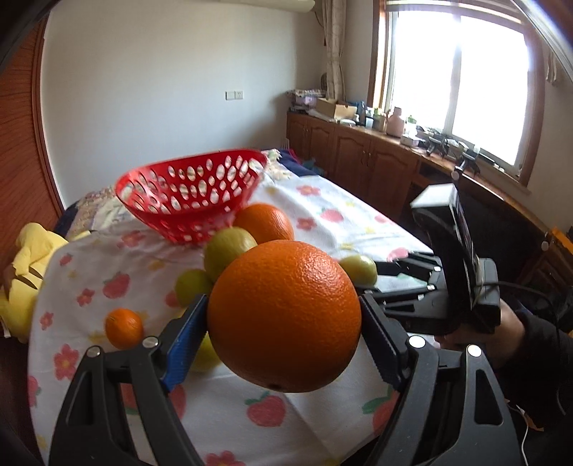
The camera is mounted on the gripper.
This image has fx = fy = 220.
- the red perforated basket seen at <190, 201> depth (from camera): 40 cm
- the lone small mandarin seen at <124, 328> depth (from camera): 16 cm
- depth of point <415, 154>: 108 cm
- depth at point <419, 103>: 133 cm
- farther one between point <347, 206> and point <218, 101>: Point <218, 101>
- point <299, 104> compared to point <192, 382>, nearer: Point <192, 382>
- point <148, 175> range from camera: 34 cm
